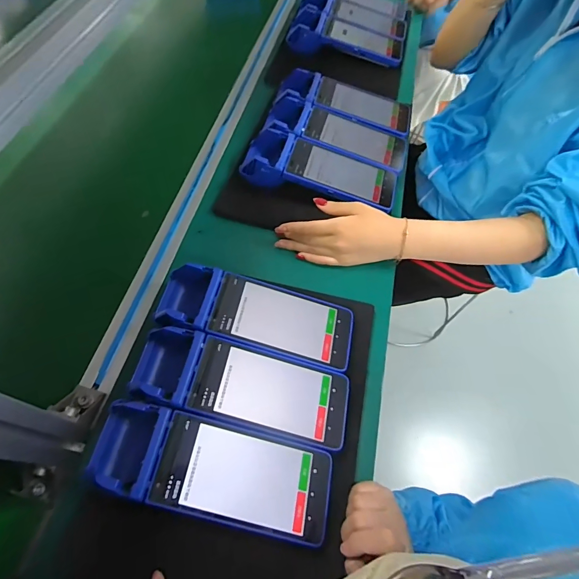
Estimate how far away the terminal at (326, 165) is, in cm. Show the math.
Endpoints: (245, 153), (396, 182)
Real span ≈ 22.9 cm
Span in the image = √((396 - 245)² + (182 - 153)²) = 154 px
Focal length ≈ 350 px
Distance = focal length × real span / span in the image = 350 × 22.9 / 154 = 52.0 cm
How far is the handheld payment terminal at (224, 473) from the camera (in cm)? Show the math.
Endpoints: (97, 440), (328, 505)
Real span ≈ 22.0 cm
Span in the image = √((328 - 97)² + (505 - 440)²) = 240 px
Distance = focal length × real span / span in the image = 350 × 22.0 / 240 = 32.1 cm
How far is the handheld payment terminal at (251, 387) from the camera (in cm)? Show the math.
Endpoints: (139, 357), (346, 415)
Real span ≈ 22.6 cm
Span in the image = √((346 - 139)² + (415 - 357)²) = 215 px
Distance = focal length × real span / span in the image = 350 × 22.6 / 215 = 36.8 cm
